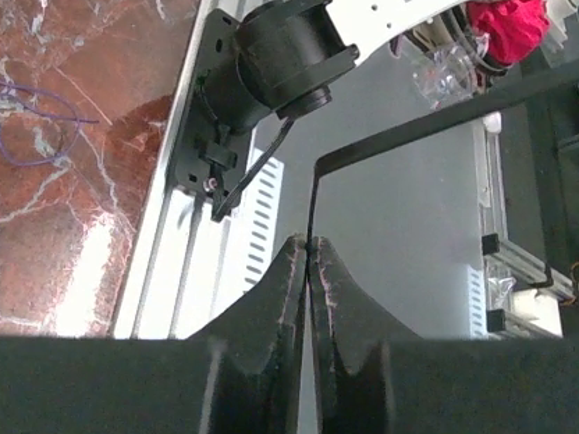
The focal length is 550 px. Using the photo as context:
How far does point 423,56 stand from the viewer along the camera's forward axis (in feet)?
2.505

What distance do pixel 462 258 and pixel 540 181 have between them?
8.456 feet

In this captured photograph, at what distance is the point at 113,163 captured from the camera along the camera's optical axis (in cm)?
42.1

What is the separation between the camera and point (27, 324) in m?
0.355

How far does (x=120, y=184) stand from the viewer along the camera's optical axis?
16.60 inches

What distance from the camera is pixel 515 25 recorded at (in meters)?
0.754

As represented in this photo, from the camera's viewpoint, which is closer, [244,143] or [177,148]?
[177,148]

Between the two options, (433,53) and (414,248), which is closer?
(414,248)

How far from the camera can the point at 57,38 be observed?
0.414 meters

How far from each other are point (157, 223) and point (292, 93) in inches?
5.82

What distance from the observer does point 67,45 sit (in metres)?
0.418

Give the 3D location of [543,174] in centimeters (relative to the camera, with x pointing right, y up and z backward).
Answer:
(146.3, 24.5, -306.4)

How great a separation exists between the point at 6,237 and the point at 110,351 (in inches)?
14.42

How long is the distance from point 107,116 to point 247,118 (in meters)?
0.114

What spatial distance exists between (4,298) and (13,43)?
18.2cm

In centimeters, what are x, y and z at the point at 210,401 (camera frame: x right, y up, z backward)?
(-0.5, -1.1, -3.4)

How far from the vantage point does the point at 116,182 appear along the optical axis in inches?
16.51

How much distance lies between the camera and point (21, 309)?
35.4cm

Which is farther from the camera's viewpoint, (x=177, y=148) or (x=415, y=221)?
(x=415, y=221)

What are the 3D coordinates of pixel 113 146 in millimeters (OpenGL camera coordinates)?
(-136, 55, -424)

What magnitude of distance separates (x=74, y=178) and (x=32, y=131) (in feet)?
0.142

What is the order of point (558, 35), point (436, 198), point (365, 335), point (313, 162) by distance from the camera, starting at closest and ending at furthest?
point (365, 335)
point (313, 162)
point (436, 198)
point (558, 35)

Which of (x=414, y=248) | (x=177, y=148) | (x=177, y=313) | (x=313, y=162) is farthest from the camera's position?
(x=414, y=248)
